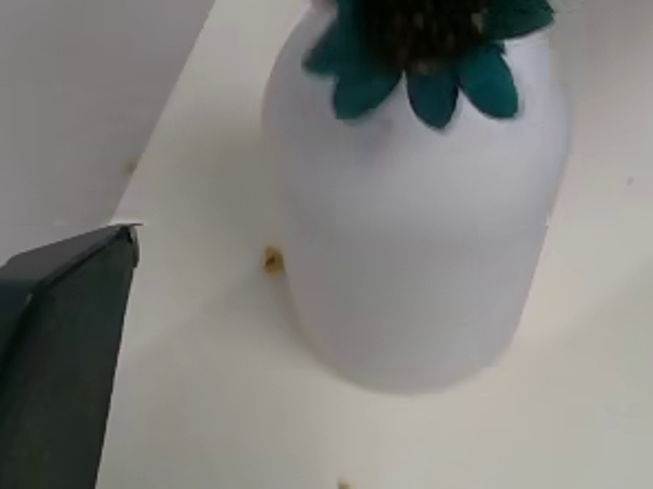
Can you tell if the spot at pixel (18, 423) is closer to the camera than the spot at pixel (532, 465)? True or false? true
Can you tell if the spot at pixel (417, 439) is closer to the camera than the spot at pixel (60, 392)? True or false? false
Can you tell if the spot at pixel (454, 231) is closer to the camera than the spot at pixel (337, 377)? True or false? true
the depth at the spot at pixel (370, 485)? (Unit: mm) 259 millimetres
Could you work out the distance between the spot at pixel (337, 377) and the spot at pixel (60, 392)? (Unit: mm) 200 millimetres
